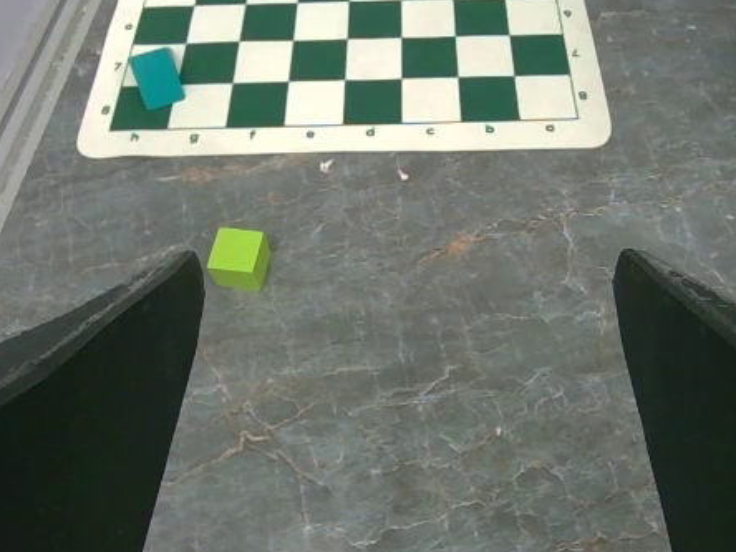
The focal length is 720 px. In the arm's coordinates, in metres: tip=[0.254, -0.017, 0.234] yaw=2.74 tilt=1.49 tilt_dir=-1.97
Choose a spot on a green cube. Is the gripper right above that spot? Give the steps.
Green cube: at (237, 266)
Going straight down, the gripper lands at: (423, 495)
Offset right in the image ≈ -0.096 m
Offset up in the image ≈ 0.107 m
Image right, in the arm's axes = (cos(yaw), sin(yaw)) = (cos(2.74), sin(2.74)) = (-0.920, 0.391)
Image up, in the arm's axes = (-sin(yaw), cos(yaw)) = (-0.391, -0.920)
Move = offset right × image right + offset up × image up = -0.096 × (-0.920, 0.391) + 0.107 × (-0.391, -0.920) = (0.046, -0.136) m
Target = tip + move = (0.254, -0.017) + (0.046, -0.136) = (0.300, -0.153) m
Distance to move = √(0.046² + (-0.136)²) = 0.144 m
Lined up (within 0.02 m)? 0.144 ≥ 0.02, so no
